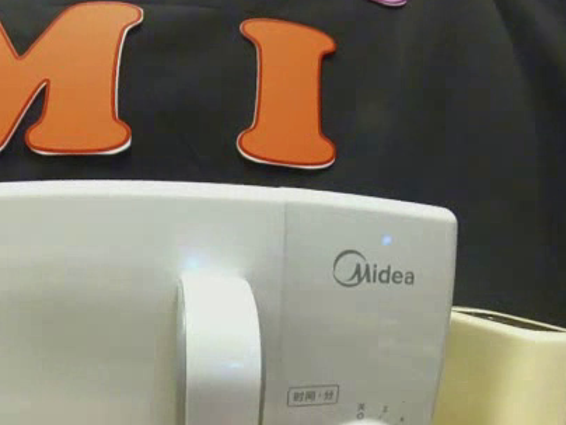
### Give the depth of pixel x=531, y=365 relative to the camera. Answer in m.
Pixel x=531, y=365 sits about 0.336 metres away.

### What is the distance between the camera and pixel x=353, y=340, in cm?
Maybe 13.9 centimetres.

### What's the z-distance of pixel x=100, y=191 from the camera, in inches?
I'd say 4.8 inches.

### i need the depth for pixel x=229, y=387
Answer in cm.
Depth: 10.1 centimetres.

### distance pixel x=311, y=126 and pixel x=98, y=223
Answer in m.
Roughly 0.606 metres in a straight line.

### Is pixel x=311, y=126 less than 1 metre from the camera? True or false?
True

